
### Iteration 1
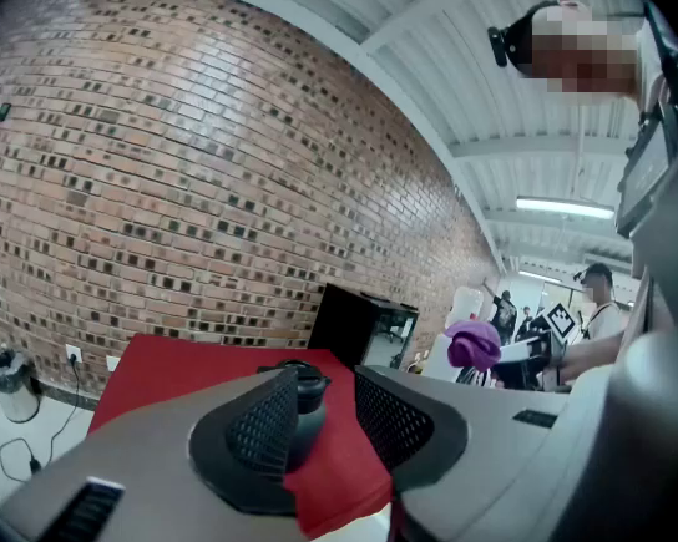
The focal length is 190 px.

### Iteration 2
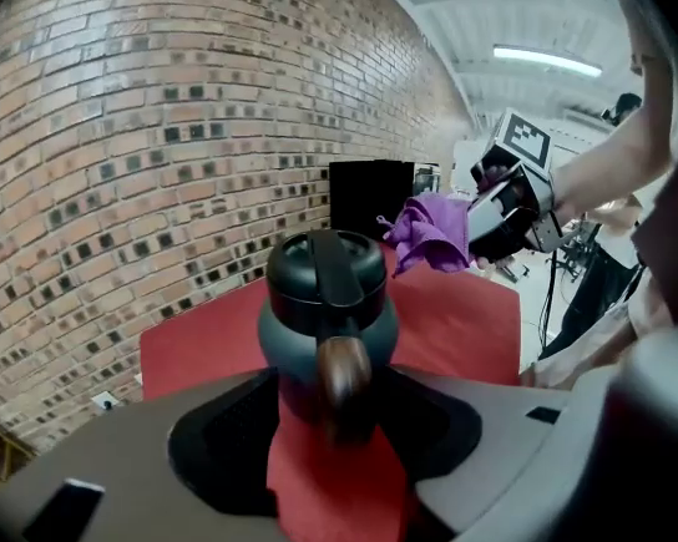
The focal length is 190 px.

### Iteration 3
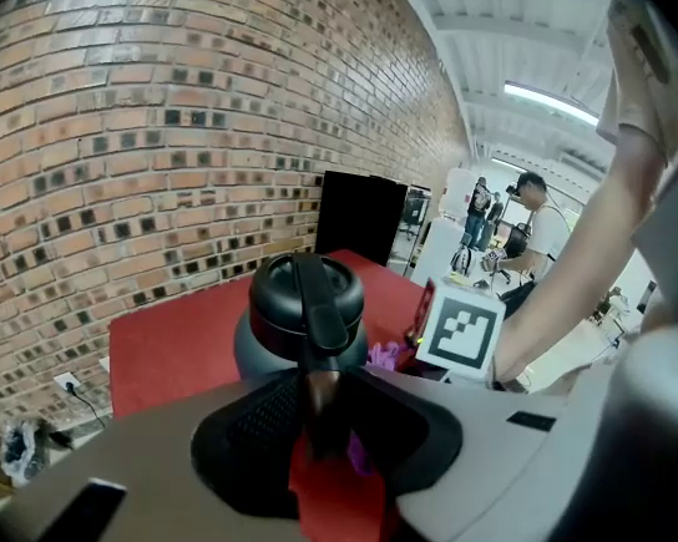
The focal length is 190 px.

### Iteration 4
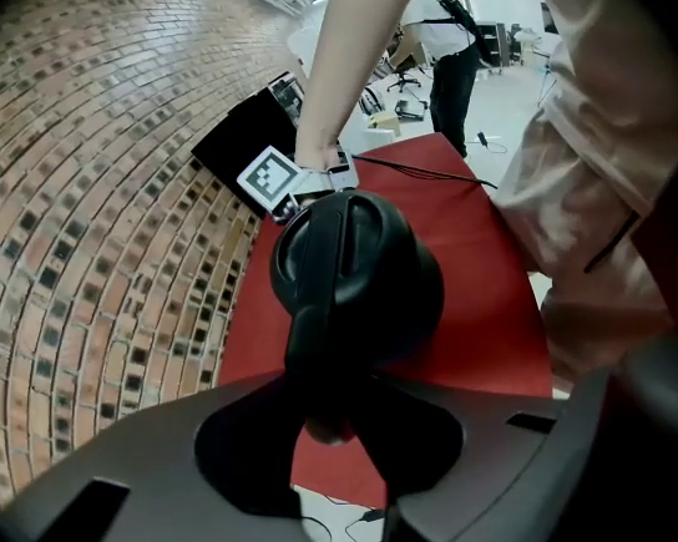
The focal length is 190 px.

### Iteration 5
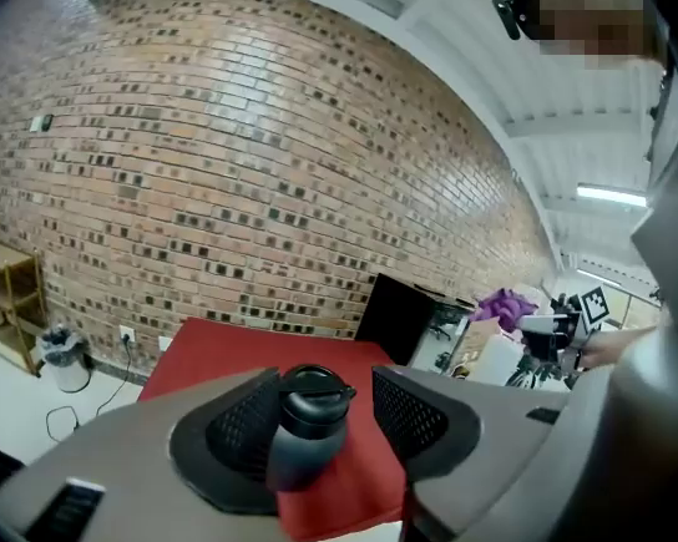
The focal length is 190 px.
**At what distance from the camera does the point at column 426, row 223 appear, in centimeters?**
Somewhere near 113.5 cm.

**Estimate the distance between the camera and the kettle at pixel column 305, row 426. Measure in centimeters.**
That's 17.7 cm.

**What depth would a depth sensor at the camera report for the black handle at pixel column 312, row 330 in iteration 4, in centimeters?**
Close to 7.8 cm.

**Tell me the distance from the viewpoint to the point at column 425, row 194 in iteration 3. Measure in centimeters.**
Roughly 82.0 cm from the viewpoint.

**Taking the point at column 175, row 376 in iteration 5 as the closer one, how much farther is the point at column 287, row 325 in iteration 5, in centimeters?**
Estimated 64.6 cm.

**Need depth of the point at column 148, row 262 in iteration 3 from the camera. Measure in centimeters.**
Somewhere near 42.9 cm.

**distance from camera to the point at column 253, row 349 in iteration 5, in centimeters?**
Approximately 53.5 cm.

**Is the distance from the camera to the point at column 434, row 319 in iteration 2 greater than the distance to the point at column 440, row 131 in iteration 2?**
No.

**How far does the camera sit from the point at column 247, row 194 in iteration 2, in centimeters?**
60.3 cm or so.

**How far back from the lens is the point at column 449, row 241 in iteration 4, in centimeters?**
It's 31.3 cm away.

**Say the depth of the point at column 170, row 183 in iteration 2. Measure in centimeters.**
It's 39.8 cm away.

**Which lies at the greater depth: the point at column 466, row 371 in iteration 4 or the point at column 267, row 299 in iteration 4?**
The point at column 267, row 299 in iteration 4 sits farther back.

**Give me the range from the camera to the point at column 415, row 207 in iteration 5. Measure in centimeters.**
Its depth is about 106.6 cm.

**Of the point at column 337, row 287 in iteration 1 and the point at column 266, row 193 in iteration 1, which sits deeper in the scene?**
I think the point at column 337, row 287 in iteration 1.

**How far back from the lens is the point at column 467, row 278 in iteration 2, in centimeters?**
The point at column 467, row 278 in iteration 2 sits about 53.3 cm away.

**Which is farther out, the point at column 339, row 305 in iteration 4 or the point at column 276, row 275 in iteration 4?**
That's the point at column 276, row 275 in iteration 4.

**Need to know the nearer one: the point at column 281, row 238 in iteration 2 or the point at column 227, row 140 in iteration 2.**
It's the point at column 227, row 140 in iteration 2.

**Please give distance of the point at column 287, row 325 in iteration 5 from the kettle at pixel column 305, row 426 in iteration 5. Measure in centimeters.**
82.5 cm

